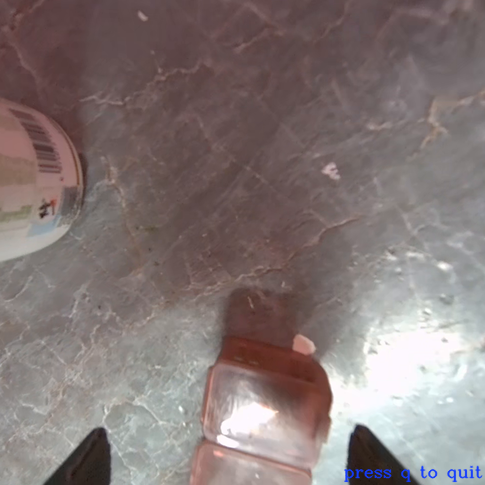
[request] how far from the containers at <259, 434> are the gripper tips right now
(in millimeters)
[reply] 18 millimetres
